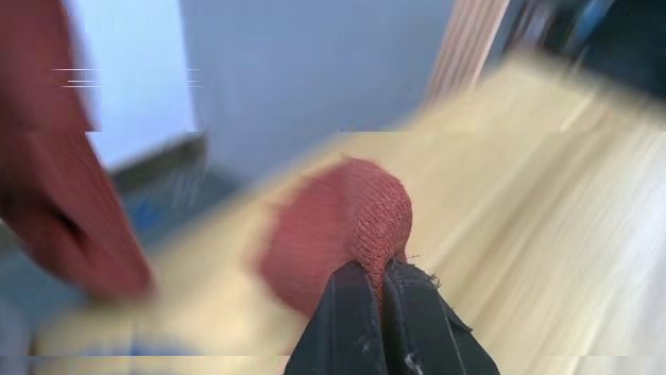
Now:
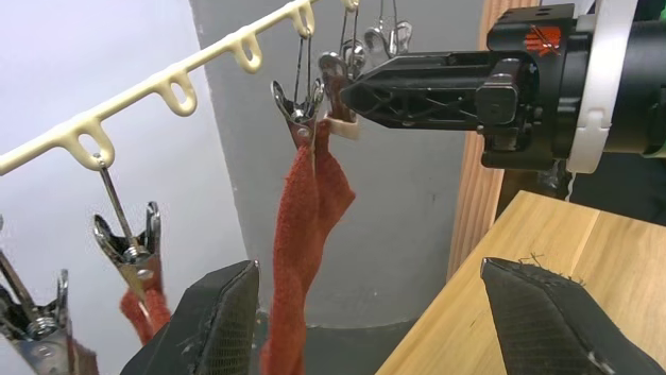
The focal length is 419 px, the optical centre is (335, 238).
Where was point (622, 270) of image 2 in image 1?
[626, 124]
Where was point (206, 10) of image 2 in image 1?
out of view
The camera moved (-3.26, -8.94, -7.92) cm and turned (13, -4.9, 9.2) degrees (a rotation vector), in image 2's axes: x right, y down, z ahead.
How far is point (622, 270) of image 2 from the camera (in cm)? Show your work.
Same point in image 1: (626, 124)
Lens distortion: too large to triangulate
Depth ≈ 41.1 cm
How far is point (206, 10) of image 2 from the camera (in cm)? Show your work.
Same point in image 1: out of view, so can't triangulate
Depth ≈ 82.1 cm
